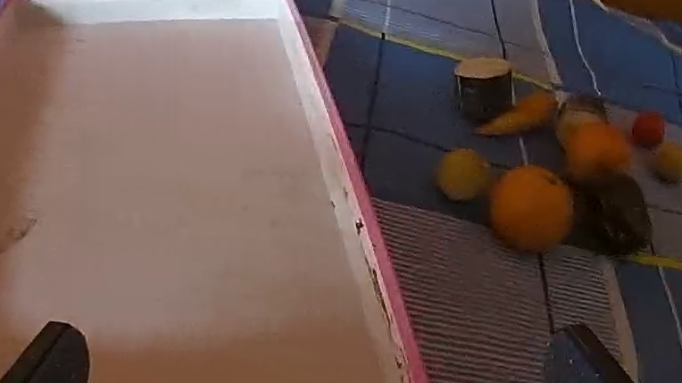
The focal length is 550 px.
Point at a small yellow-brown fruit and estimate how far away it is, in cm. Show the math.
Location: (465, 172)
Endpoints: (443, 156), (481, 193)
Apparent size = √((481 − 443)² + (193 − 156)²) = 53 px
Actual size ≈ 2.6 cm
Distance from the camera = focal length × actual size / apparent size = 550 × 2.6 / 53 = 27.0 cm
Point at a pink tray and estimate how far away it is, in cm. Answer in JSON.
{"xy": [138, 168], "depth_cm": 24.6}
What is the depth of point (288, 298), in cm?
20.6
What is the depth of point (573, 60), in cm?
41.0
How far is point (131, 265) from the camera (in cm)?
20.7
